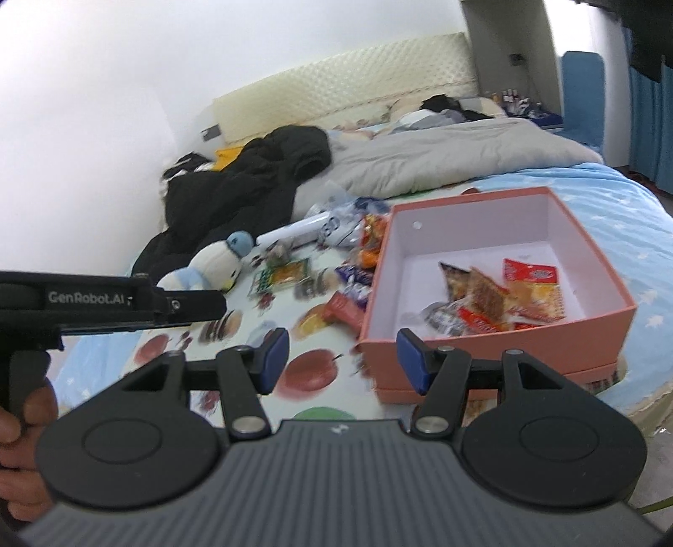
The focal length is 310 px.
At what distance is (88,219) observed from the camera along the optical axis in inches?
48.31

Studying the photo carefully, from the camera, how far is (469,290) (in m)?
0.428

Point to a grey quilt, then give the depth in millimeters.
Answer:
(442, 156), 874 millimeters

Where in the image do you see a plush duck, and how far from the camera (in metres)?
(215,265), 0.663 metres

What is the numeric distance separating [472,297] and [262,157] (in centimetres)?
88.5

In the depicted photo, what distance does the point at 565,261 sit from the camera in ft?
1.405

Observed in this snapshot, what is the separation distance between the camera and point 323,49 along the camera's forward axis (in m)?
1.762

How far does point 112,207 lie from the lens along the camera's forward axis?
1423 millimetres

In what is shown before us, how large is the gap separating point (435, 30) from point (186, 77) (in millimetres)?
1833

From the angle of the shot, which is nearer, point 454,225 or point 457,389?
point 457,389

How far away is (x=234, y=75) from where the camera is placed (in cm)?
186.3

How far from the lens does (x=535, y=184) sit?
0.708 m

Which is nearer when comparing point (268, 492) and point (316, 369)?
point (268, 492)

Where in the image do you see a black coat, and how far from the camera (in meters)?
[253, 177], 0.915 meters

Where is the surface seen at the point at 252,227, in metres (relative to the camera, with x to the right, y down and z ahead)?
(-0.249, -0.095, 0.846)

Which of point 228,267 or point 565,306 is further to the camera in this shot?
point 228,267

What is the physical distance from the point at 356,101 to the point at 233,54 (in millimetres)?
971

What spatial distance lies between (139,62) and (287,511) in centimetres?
270.5

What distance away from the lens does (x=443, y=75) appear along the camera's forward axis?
1.721 m

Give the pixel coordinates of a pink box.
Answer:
(496, 349)

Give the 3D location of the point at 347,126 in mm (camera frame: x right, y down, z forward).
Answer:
(41, -901, 1952)
